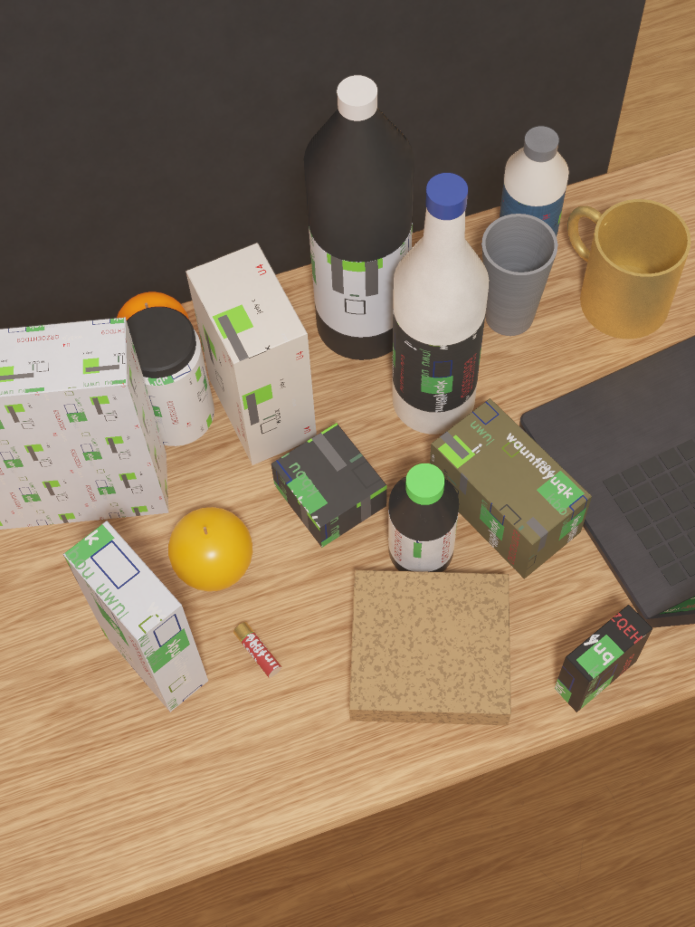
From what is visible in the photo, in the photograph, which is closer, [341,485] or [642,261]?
[341,485]

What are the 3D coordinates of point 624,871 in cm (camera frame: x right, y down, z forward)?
(38.3, 56.2, 189.6)

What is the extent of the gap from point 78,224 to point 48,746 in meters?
0.700

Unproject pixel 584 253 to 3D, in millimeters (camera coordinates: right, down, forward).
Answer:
(223, -198, 1297)

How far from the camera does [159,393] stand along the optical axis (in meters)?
1.154

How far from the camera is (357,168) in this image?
1058 mm

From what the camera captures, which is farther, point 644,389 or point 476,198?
point 476,198

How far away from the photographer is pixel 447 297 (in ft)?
3.493

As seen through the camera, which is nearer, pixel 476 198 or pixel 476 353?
pixel 476 353

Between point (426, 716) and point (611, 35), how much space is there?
92.4 centimetres

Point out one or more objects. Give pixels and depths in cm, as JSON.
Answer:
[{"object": "bottle", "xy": [357, 221], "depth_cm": 109.4}, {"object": "cup", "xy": [517, 253], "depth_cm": 125.6}]

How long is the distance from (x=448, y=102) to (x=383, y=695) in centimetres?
82.4

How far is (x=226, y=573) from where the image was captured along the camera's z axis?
44.69 inches

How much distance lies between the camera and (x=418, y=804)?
6.382ft

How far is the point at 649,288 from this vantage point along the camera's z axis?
1.212 metres

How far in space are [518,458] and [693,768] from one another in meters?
0.987

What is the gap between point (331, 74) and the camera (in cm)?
152.8

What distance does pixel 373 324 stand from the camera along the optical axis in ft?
4.034
